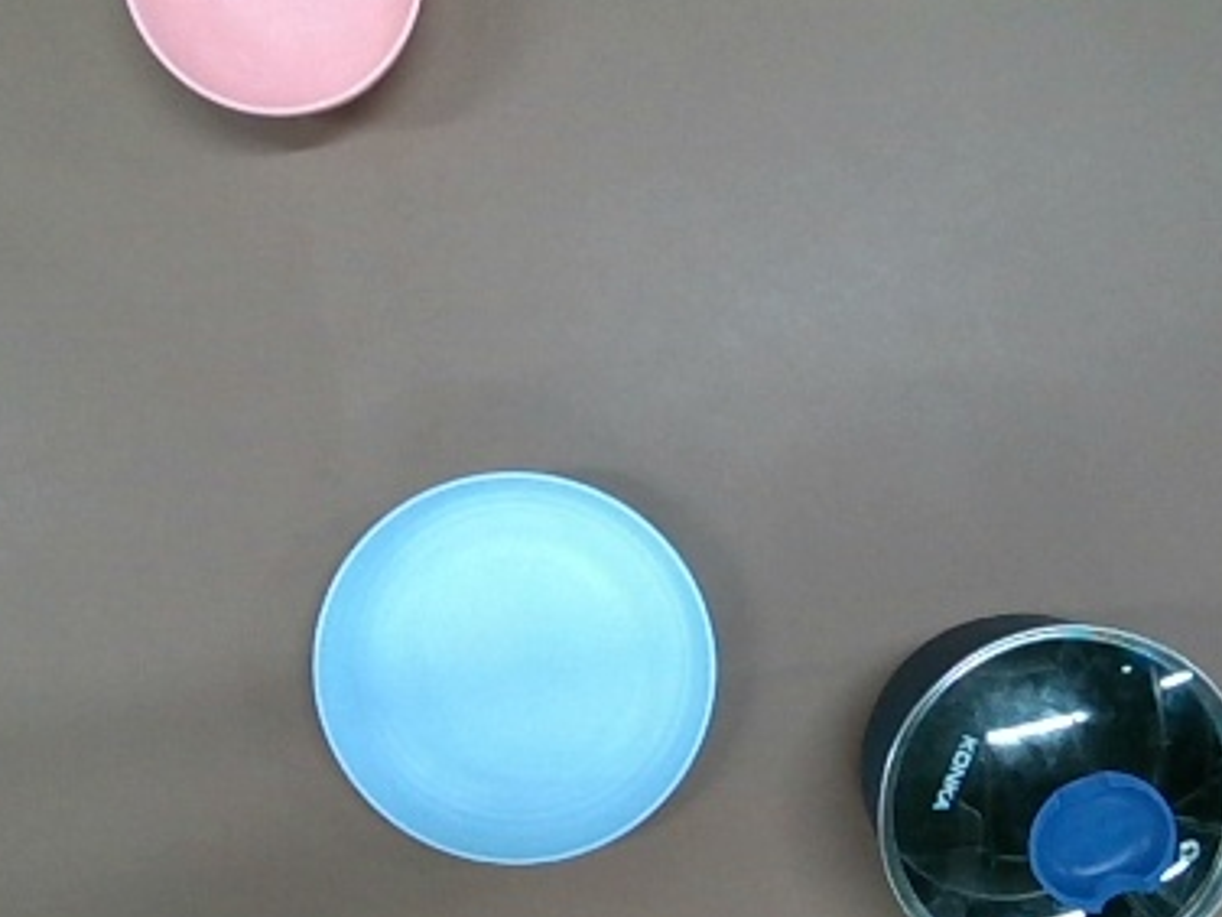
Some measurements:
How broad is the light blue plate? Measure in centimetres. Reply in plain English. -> The light blue plate has a width of 19.8 centimetres.
